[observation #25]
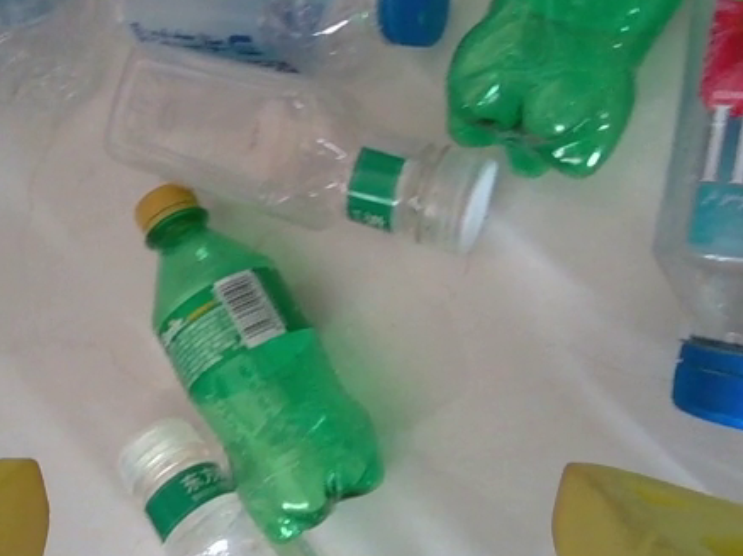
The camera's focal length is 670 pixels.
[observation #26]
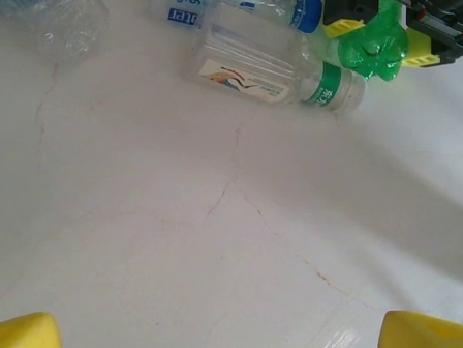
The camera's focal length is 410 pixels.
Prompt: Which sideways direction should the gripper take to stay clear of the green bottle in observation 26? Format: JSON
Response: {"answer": "left"}

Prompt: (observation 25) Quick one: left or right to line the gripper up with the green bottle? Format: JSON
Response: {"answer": "left"}

